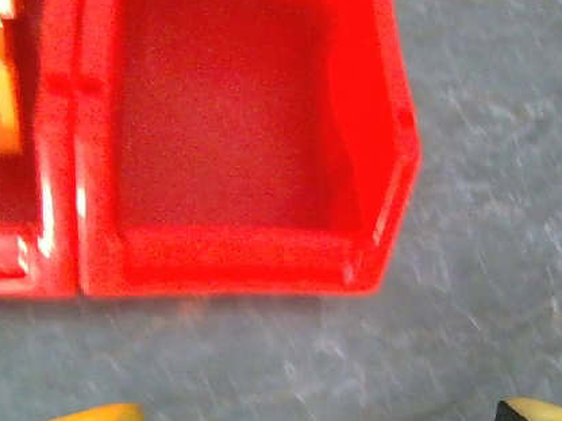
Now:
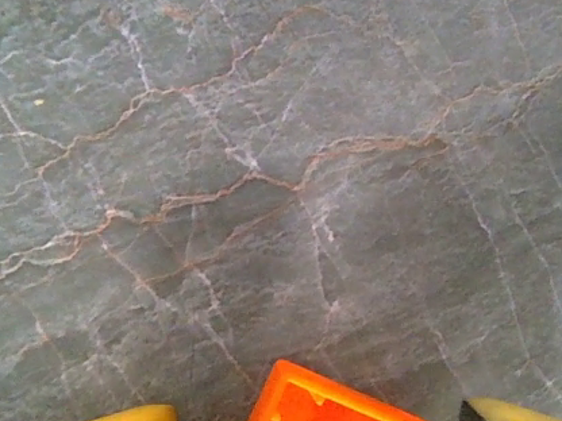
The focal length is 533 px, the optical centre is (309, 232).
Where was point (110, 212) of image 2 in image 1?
out of view
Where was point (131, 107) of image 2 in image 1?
out of view
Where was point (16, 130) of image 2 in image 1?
out of view
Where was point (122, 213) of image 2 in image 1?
out of view
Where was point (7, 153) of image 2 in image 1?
out of view
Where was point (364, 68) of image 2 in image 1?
out of view
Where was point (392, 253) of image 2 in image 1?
out of view
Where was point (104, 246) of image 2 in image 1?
out of view
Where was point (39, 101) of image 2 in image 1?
out of view
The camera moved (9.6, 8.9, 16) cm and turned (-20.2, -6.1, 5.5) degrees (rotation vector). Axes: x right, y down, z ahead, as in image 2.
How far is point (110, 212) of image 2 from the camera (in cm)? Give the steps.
Match in image 1: out of view, so can't triangulate
Depth ≈ 9.3 cm
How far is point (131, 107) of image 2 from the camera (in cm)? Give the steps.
Match in image 1: out of view, so can't triangulate
Depth ≈ 9.3 cm
